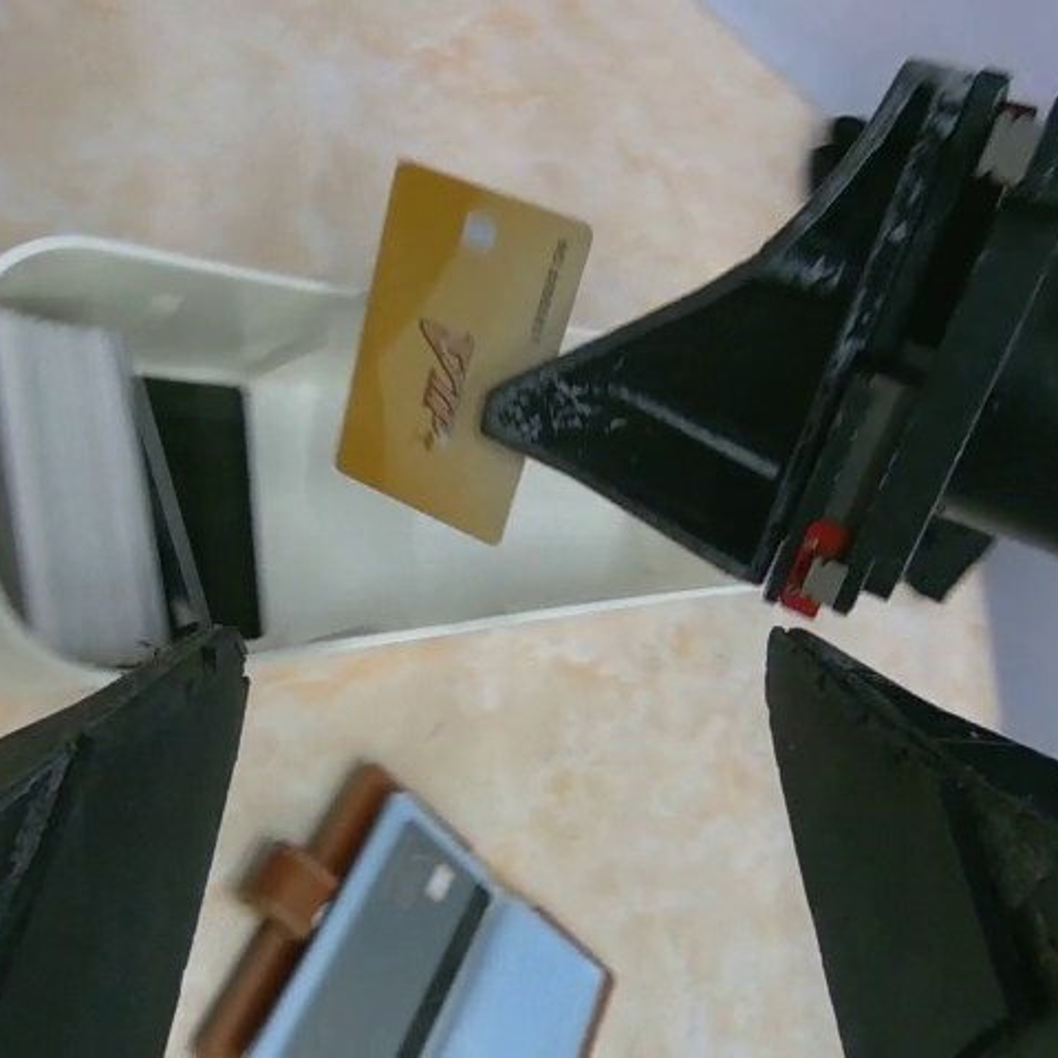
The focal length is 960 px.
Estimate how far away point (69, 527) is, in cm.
22.1
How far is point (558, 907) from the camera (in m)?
0.39
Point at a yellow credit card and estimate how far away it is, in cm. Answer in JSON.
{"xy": [483, 254], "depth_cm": 22.3}
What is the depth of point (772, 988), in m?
0.48
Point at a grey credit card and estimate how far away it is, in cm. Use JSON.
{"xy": [406, 937], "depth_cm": 31.9}
